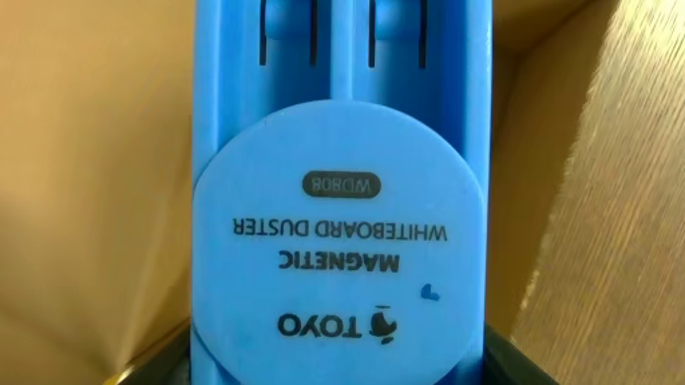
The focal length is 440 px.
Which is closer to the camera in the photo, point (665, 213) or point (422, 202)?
point (422, 202)

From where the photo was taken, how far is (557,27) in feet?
0.630

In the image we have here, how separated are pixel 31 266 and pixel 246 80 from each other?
6.02 inches

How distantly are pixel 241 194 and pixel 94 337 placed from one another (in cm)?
13.5

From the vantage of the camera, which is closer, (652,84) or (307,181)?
(307,181)

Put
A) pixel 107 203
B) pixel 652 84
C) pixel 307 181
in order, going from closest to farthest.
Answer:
pixel 307 181
pixel 107 203
pixel 652 84

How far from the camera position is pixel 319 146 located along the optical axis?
71 mm

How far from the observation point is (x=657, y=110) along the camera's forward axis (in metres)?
0.243

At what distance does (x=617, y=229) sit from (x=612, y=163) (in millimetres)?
38

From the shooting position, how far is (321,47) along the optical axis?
84 millimetres

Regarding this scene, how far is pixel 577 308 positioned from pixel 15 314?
0.924 ft

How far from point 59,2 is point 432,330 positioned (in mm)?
193

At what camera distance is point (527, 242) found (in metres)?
0.163

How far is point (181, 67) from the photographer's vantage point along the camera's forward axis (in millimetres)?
157

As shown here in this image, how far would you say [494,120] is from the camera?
9.57 inches

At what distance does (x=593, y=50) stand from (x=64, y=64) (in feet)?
0.660

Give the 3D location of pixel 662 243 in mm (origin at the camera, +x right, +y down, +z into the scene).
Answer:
(183, 29, 248)

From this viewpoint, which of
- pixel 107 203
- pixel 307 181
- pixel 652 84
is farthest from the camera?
pixel 652 84

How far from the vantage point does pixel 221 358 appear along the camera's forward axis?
0.073 metres

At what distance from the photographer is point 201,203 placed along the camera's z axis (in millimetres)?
72

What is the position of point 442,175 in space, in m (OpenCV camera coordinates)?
(0.016, -0.003, 0.072)

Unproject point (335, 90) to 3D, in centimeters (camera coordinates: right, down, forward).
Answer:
(-0.1, -1.8, 7.6)

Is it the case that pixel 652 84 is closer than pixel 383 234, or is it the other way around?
pixel 383 234
